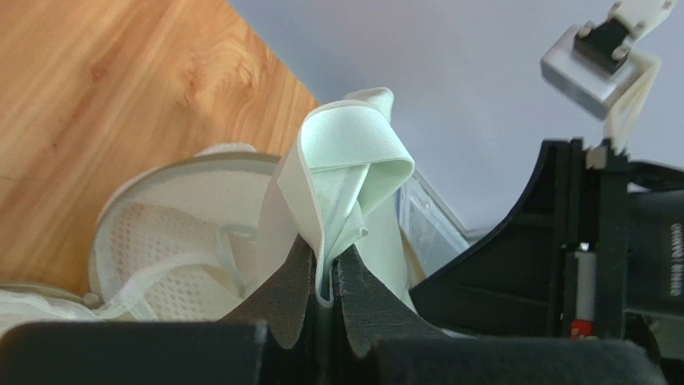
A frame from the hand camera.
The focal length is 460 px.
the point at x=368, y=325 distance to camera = 8 cm
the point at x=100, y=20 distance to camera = 27 cm
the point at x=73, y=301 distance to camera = 21 cm
